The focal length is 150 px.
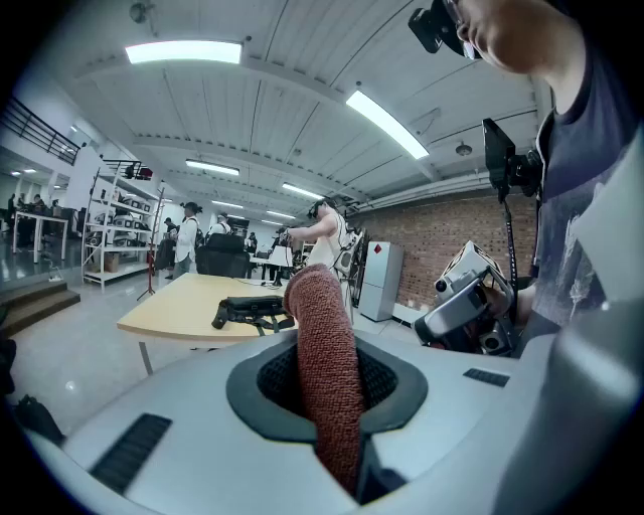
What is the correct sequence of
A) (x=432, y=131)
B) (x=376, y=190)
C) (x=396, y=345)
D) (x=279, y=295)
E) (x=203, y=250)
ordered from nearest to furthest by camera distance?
(x=396, y=345)
(x=279, y=295)
(x=203, y=250)
(x=432, y=131)
(x=376, y=190)

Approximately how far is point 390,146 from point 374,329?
3053mm

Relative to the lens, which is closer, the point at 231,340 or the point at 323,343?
the point at 323,343

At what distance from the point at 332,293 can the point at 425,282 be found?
315.9 centimetres

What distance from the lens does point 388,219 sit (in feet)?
11.229

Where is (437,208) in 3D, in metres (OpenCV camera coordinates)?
(2.217, -0.897, 2.465)

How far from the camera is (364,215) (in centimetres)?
410.9

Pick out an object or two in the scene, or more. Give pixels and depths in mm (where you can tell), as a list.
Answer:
- table (181, 307)
- cloth (320, 331): 75 mm
- backpack (251, 307): 679 mm

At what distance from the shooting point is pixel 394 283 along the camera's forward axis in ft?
9.448

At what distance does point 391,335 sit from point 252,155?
4.265 metres

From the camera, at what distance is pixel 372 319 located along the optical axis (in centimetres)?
277.9

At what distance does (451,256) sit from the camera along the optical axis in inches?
85.99

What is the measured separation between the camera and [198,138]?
202.0cm

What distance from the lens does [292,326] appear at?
2.136ft

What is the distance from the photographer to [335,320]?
78mm

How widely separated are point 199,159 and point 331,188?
3.043m

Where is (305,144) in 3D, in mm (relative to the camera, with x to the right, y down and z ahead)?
(-298, -1946, 2315)

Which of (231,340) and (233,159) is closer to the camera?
(231,340)
